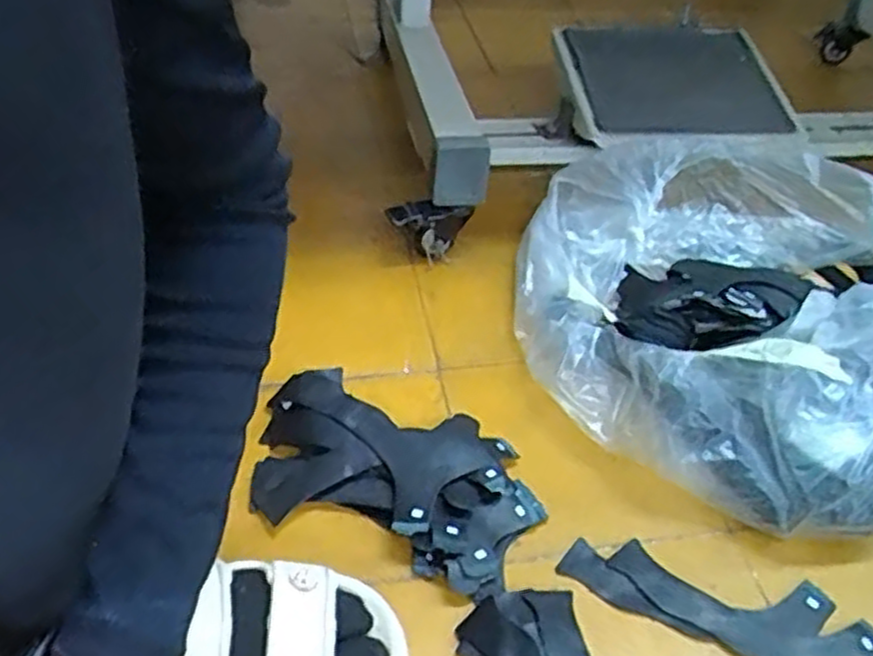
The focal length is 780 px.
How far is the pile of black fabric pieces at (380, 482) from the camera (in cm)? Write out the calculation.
Edges: (270, 415), (547, 517)
True size ≈ 23.3 cm
Size in pixels = √((547 - 270)² + (517 - 415)²) = 295 px
Distance = focal length · true size / size in pixels = 780 · 23.3 / 295 = 61.6 cm
